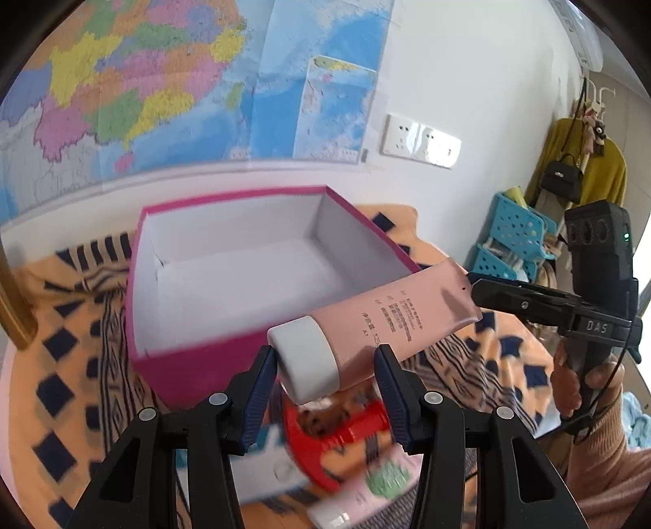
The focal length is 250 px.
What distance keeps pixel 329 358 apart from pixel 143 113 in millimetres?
385

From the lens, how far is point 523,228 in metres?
0.649

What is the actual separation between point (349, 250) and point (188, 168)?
281 mm

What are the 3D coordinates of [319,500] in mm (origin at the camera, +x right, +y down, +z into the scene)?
(-6, 188, 160)

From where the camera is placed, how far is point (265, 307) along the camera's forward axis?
0.322 meters

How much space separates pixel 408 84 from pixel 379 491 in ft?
1.989

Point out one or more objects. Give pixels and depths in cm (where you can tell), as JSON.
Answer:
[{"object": "orange patterned cloth", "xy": [61, 309]}, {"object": "map wall", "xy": [162, 81]}, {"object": "pink tube", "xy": [390, 321], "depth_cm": 13.7}, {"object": "pink box", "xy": [195, 366], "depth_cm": 16.1}]

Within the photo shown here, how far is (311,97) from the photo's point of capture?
313 millimetres

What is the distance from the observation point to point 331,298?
1.170 ft

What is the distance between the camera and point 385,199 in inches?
20.53

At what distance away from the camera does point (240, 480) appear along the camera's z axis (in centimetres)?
15.1

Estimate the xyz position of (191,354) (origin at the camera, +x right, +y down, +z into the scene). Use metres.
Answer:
(-0.093, 0.047, 0.150)

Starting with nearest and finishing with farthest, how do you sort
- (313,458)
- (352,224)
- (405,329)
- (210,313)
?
(405,329), (313,458), (210,313), (352,224)

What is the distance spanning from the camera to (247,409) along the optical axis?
74 millimetres

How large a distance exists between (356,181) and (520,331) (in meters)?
0.432

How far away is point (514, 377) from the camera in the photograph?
0.943 feet

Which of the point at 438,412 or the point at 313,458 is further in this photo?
the point at 313,458
